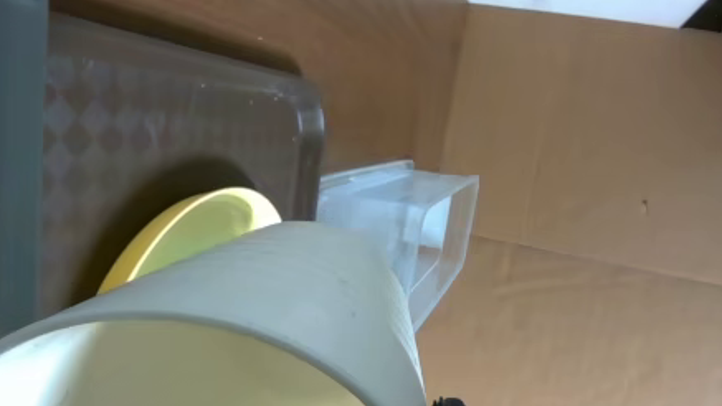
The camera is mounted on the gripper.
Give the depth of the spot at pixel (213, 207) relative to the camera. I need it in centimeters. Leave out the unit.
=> 31.2
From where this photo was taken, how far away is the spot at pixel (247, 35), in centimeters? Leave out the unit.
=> 33.8
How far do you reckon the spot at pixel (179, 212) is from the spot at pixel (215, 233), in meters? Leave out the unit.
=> 0.046
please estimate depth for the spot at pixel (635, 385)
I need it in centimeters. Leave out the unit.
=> 90.3
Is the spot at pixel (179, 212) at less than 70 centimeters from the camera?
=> yes
